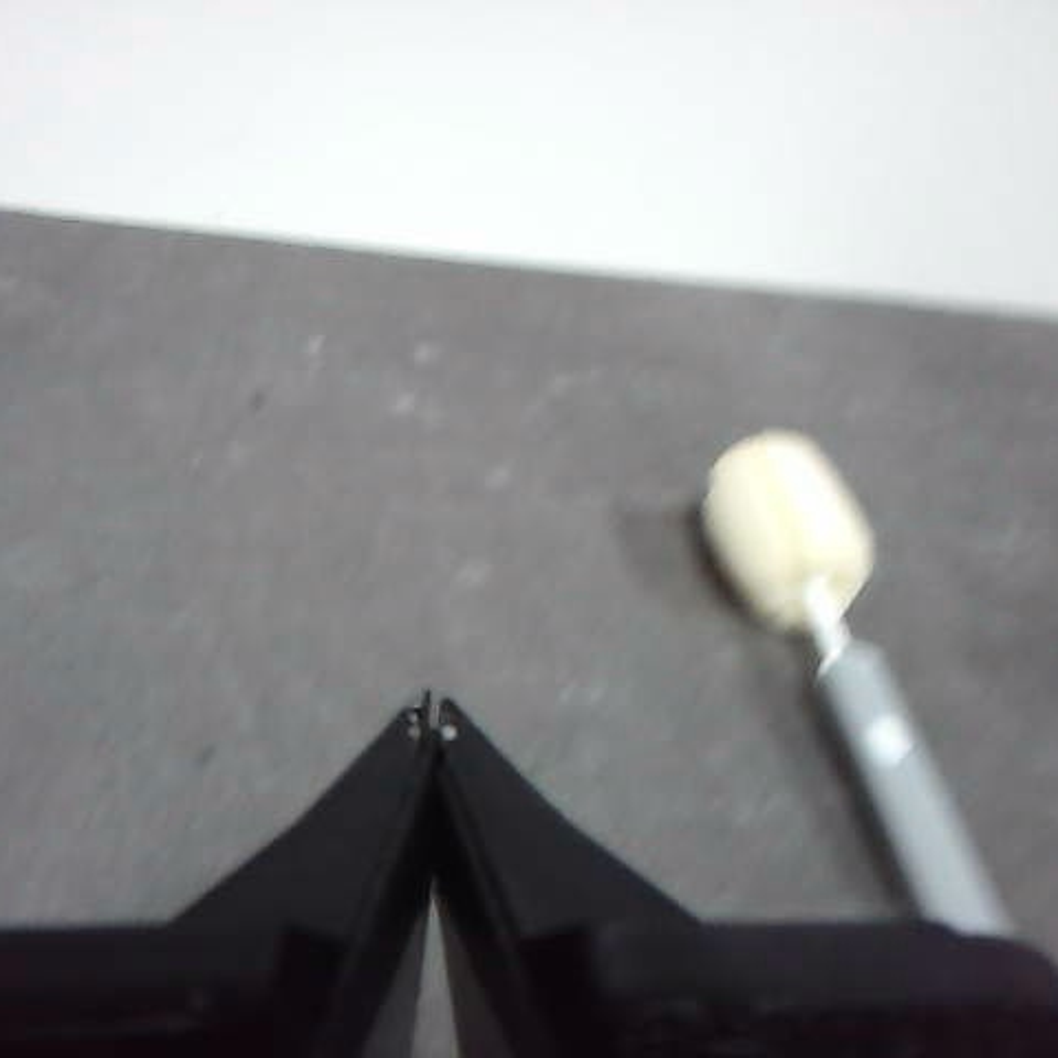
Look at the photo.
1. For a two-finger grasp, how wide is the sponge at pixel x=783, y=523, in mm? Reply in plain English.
From the image, the width of the sponge at pixel x=783, y=523 is estimated at 61 mm.
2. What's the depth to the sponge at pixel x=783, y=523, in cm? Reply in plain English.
The sponge at pixel x=783, y=523 sits 38.7 cm from the camera.
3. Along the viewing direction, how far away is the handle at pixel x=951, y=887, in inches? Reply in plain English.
The camera sees the handle at pixel x=951, y=887 at a depth of 11.3 in.
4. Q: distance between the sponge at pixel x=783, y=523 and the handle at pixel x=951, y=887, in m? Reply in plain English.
The distance separating the sponge at pixel x=783, y=523 and the handle at pixel x=951, y=887 is roughly 0.145 m.
